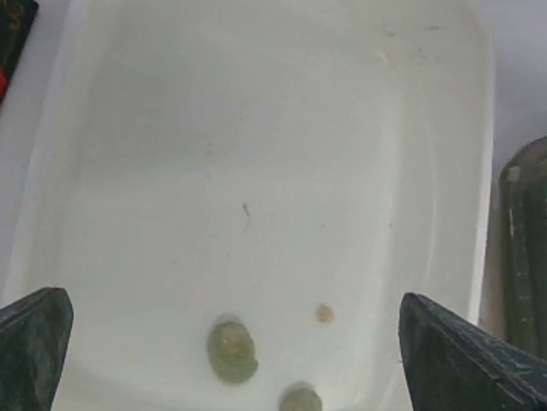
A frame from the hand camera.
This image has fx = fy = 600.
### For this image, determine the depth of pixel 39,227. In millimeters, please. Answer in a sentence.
The estimated depth of pixel 39,227 from the camera is 305 millimeters.

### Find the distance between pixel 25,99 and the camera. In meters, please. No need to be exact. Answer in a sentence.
The camera is separated from pixel 25,99 by 0.36 meters.

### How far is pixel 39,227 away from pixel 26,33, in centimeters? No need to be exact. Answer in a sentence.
The estimated distance from pixel 26,33 to pixel 39,227 is 13 centimeters.

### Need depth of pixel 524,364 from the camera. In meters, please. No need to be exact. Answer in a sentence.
From the lens, pixel 524,364 is about 0.10 meters away.

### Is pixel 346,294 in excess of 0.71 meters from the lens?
no

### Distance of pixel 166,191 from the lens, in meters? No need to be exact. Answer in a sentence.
The depth of pixel 166,191 is 0.39 meters.

